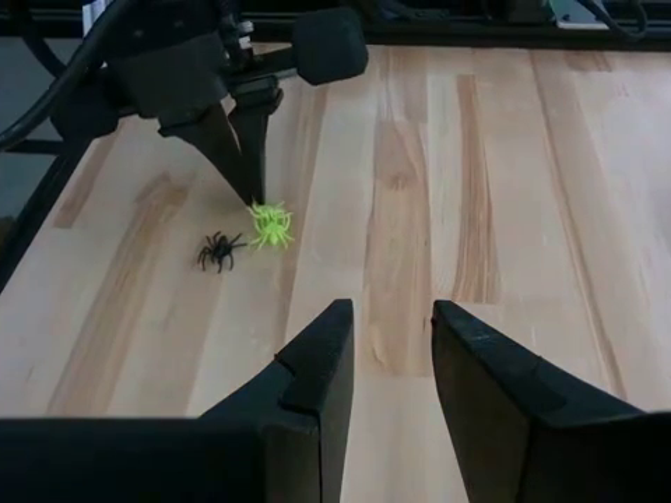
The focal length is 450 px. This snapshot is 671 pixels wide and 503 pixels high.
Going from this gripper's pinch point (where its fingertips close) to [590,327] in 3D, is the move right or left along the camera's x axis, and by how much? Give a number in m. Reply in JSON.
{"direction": "right", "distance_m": 0.135}

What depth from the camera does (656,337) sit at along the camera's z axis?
9.98 inches

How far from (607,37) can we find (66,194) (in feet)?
1.592

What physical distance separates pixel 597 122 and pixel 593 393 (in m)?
0.371

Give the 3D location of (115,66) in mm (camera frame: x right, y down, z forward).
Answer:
(-111, -94, 233)

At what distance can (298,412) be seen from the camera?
59 millimetres

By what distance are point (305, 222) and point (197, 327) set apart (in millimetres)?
99

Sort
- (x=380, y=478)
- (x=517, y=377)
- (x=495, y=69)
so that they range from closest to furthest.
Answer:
(x=517, y=377) < (x=380, y=478) < (x=495, y=69)

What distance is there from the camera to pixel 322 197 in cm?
33.0

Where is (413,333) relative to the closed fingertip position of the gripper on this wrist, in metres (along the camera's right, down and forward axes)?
(0.030, 0.030, 0.157)

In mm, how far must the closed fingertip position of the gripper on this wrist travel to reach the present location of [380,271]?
183

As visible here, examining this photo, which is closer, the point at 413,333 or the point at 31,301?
the point at 413,333

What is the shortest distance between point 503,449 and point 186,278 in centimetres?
25.8

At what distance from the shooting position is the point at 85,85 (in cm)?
25.4

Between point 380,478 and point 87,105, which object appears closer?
point 380,478

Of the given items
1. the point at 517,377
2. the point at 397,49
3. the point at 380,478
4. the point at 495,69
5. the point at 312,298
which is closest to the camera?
the point at 517,377

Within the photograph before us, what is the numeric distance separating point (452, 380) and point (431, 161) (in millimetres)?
278

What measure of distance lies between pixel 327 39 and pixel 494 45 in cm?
25.4

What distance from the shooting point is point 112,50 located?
0.230 meters

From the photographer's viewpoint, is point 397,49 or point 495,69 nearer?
point 495,69

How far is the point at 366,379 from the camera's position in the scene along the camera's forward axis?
0.251 m

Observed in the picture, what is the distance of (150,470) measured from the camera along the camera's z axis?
35 mm

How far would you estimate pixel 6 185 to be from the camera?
59.26 inches

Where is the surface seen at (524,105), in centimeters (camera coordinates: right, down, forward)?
(16.2, -12.5, 37.8)

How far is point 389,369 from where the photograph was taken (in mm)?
254

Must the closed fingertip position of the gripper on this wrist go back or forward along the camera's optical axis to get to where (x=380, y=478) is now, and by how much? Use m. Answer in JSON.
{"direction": "forward", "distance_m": 0.114}

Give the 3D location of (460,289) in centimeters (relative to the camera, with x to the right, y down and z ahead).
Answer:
(7.8, 2.4, 28.0)
